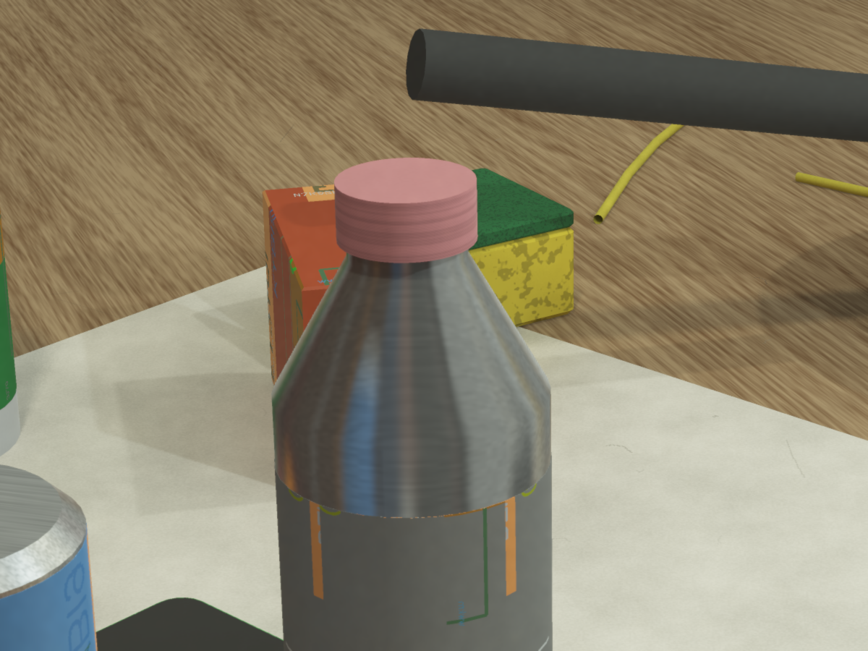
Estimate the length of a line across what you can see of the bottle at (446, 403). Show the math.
Real size ≈ 6.0 cm
Opposite edges: (272, 405), (550, 403)
Size in the image = √((550 - 272)² + (405 - 403)²) = 278 px
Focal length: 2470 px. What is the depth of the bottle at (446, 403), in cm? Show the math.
Distance = focal length × real size / size in the image = 2470 × 6.0 / 278 = 53.3 cm
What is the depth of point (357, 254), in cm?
51.4
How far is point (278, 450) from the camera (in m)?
0.532
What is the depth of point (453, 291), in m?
0.516
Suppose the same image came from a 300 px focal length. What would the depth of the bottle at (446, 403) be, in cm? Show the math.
Distance = focal length × real size / size in the image = 300 × 6.0 / 278 = 6.5 cm
